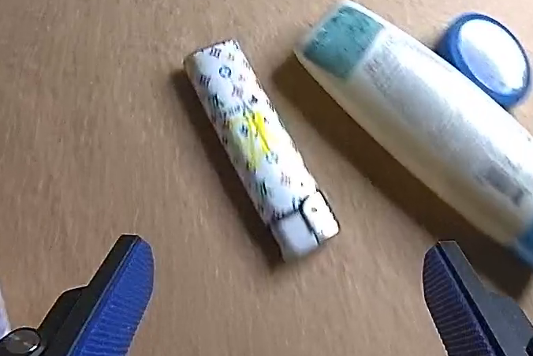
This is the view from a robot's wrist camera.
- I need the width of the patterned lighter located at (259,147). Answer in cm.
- 2.2 cm
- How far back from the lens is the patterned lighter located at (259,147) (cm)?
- 16.6 cm
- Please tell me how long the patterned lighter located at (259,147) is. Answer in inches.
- 3.2 in
